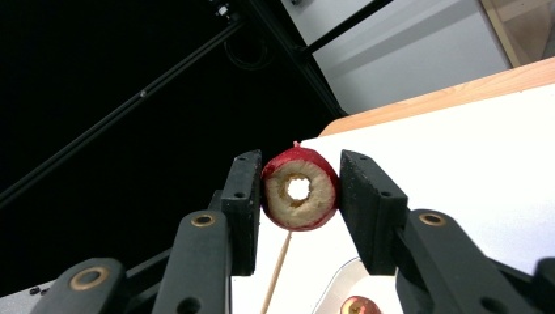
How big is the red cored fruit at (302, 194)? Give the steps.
Actual size ≈ 2.6 cm
Edge pixels: (269, 161), (328, 220)
Size in the image = √((328 − 269)² + (220 − 161)²) = 83 px
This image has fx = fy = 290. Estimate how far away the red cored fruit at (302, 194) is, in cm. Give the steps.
Depth = focal length × actual size ÷ size in the image = 290 × 2.6 ÷ 83 = 9.1 cm
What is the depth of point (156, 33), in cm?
135.0
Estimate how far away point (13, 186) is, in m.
1.027
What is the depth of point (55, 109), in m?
1.121
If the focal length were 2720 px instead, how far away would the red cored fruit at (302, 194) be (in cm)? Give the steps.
Depth = focal length × actual size ÷ size in the image = 2720 × 2.6 ÷ 83 = 85.2 cm
